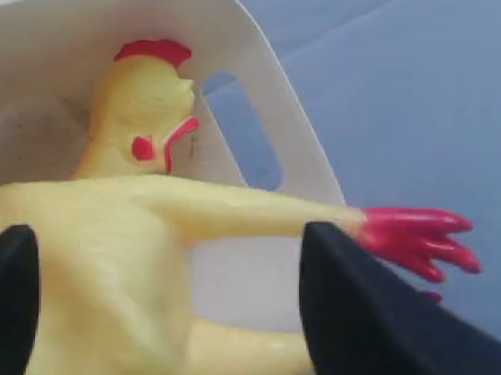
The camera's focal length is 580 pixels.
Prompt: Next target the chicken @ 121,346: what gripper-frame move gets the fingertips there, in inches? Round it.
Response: left 1, down 3 and forward 2

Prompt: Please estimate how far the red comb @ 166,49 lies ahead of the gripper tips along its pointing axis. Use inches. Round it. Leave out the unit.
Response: 9

